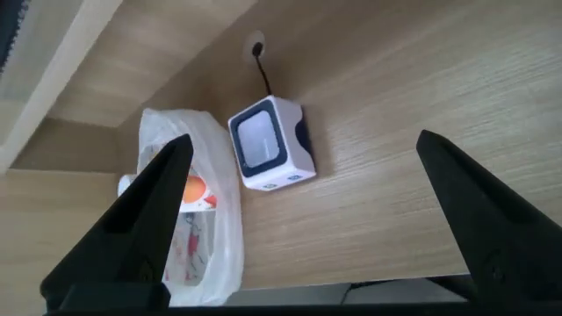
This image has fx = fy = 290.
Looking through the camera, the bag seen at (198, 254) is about 482 millimetres away.
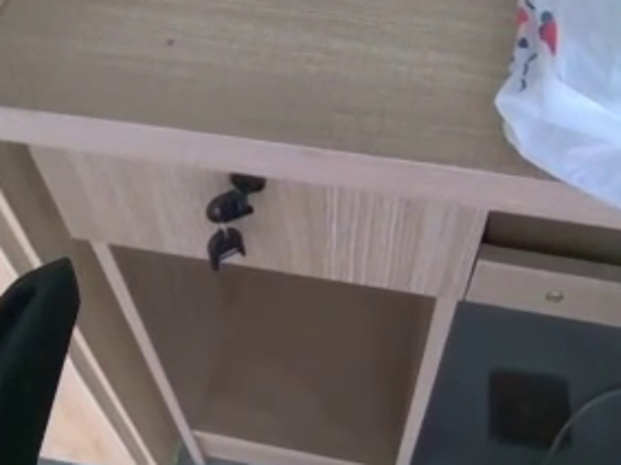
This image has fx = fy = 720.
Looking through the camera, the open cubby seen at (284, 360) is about 899 millimetres away.
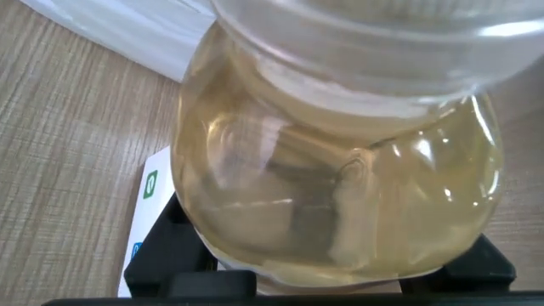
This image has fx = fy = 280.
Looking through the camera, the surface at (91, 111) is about 170 millimetres away.
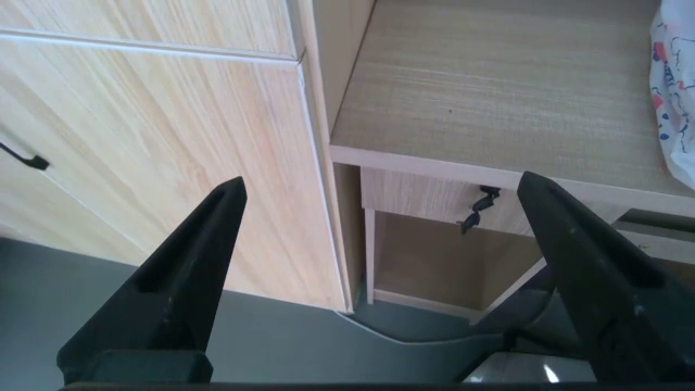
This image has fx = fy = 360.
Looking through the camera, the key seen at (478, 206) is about 367 millimetres away.
